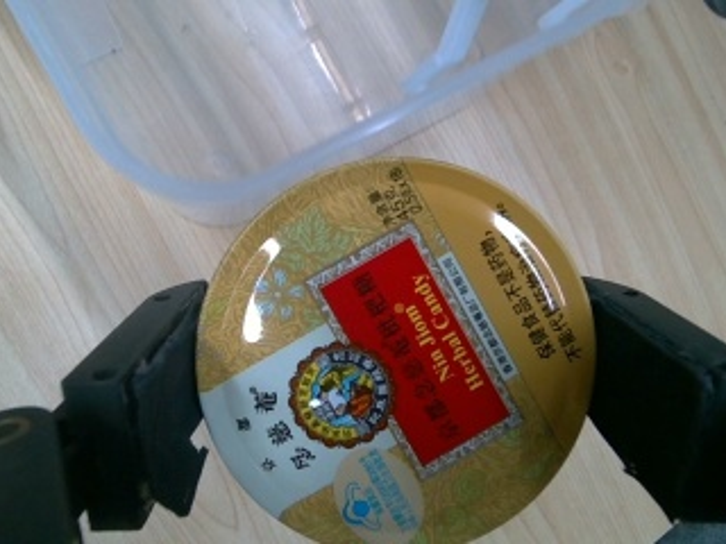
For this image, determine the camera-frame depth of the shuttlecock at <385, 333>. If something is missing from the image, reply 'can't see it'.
can't see it
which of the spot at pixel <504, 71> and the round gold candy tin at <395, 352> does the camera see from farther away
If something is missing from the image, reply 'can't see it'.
the spot at pixel <504, 71>
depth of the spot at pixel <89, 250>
approximately 208 mm
